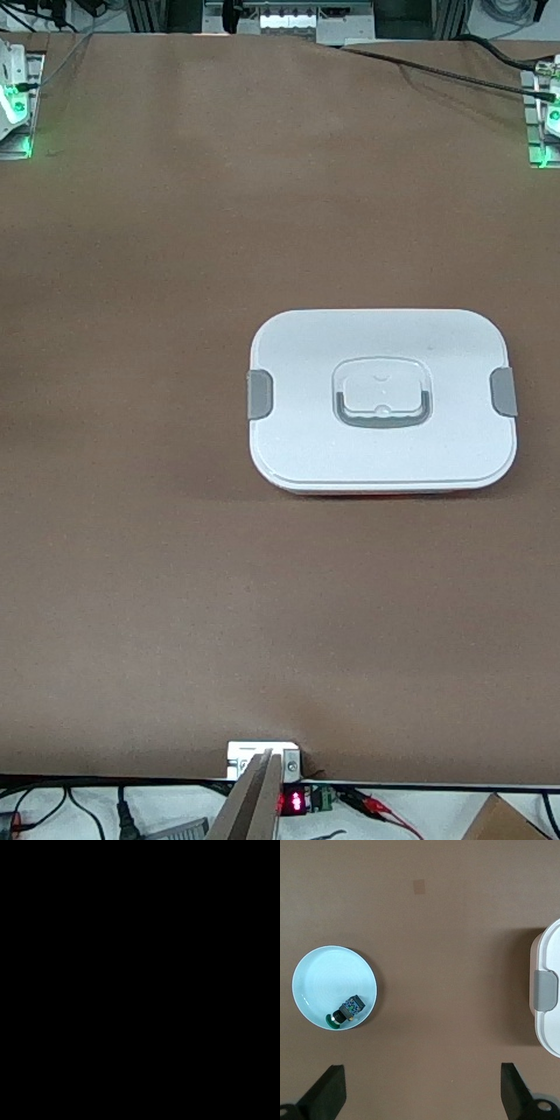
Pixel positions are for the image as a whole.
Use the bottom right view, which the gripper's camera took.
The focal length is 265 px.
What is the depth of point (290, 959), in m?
0.578
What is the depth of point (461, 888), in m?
0.544
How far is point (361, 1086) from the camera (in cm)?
60.9
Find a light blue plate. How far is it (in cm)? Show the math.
Position in the image: (317, 980)
Edge pixels: (291, 988), (377, 988)
Size in pixels = 377 - 291 = 86 px
Real size ≈ 18.9 cm
Distance = focal length × real size / size in pixels = 265 × 18.9 / 86 = 58.2 cm
